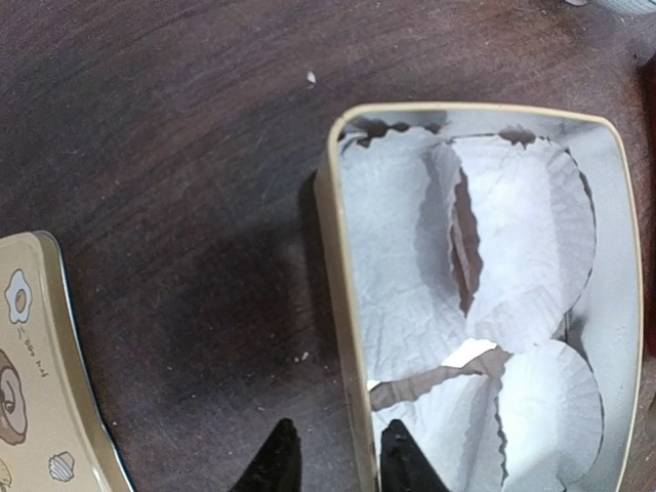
Depth estimate for the point at 150,21, please. A rough figure will do. Answer: roughly 119 mm
Work out how far the point at 563,400 is from the camera's viewpoint. A rough figure will do. Answer: roughly 138 mm
In this picture, how far from the camera is the point at 523,370? A rough figure will do. Answer: roughly 135 mm
I'd like the distance from the camera to the point at 464,350. A rough figure will do. Answer: roughly 132 mm
Need depth of the point at 253,29 from the camera. A rough figure will do. Answer: roughly 127 mm
